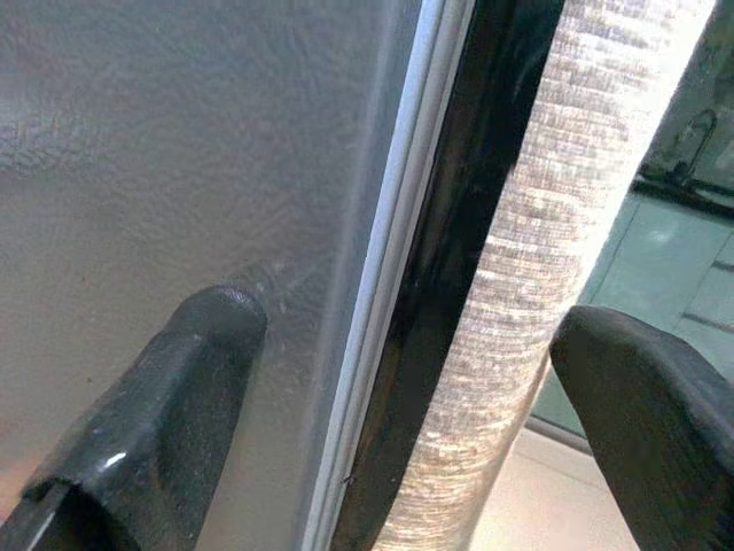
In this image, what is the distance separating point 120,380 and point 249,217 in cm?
3.9

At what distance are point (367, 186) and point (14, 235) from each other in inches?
3.58

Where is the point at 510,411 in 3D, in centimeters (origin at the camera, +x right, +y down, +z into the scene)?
(2.9, 2.8, 10.2)

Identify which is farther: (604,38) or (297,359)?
(297,359)

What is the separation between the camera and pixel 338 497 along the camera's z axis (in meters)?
0.12

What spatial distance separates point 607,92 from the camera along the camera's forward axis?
73 millimetres

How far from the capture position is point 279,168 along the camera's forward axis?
87 mm

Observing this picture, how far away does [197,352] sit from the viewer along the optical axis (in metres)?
0.07

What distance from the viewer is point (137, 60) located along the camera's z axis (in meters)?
0.09

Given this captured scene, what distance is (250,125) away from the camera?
0.09 metres

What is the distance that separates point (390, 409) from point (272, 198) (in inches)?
1.96

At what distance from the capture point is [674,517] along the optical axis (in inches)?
2.53

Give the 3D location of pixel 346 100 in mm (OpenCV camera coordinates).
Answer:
(-5, -30, 80)

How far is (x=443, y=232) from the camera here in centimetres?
8.2

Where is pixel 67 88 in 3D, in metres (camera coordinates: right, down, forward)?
(-0.065, -0.040, 0.097)

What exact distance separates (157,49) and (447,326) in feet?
0.25

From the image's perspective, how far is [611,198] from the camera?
8.3cm

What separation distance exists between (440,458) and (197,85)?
9.1 centimetres

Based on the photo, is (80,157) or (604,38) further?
(80,157)

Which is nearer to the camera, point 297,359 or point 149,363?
point 149,363

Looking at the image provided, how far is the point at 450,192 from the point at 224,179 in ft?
0.15
